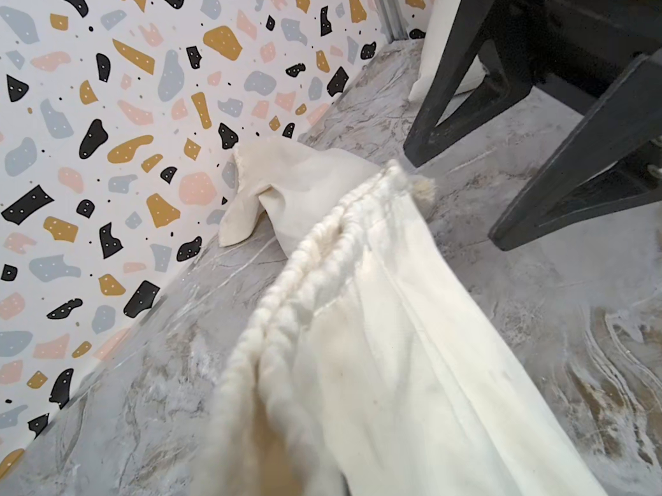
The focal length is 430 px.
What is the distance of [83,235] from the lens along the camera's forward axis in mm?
543

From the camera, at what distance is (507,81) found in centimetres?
22.1

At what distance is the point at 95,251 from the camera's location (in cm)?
55.8

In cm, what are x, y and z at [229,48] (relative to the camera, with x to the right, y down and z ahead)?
(-15.2, -27.7, 63.1)

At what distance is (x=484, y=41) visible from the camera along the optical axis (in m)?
0.198

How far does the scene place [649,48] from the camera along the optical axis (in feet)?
0.505

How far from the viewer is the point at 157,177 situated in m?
0.597

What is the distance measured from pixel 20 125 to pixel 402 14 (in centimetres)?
66.2

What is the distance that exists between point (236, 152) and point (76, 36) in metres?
0.238

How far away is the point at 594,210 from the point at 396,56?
2.153ft

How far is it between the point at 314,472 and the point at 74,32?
22.62 inches

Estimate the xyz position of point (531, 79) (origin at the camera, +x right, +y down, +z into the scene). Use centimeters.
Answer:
(10.4, -8.2, 22.9)

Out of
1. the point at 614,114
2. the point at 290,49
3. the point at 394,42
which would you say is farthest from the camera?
the point at 394,42

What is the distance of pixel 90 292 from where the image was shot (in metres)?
0.564

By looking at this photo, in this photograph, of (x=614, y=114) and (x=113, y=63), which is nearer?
(x=614, y=114)

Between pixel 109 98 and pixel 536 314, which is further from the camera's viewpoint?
pixel 109 98

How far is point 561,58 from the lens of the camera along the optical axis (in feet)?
0.695
